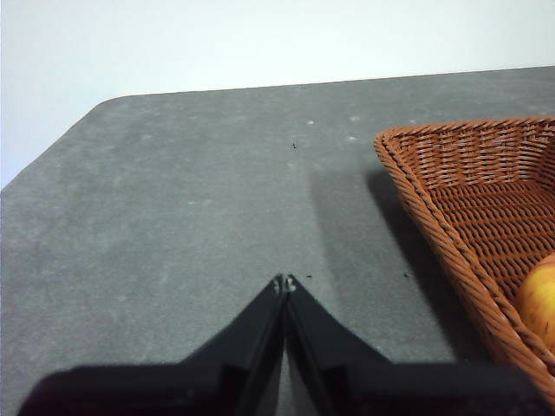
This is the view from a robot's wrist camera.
<question>Guess how far the basket at (486,199) is from the lens. Round it.</question>
<answer>14 in</answer>
<question>What's the z-distance of the spot at pixel (57,332) from the camera? Round it.</question>
<answer>11 in</answer>
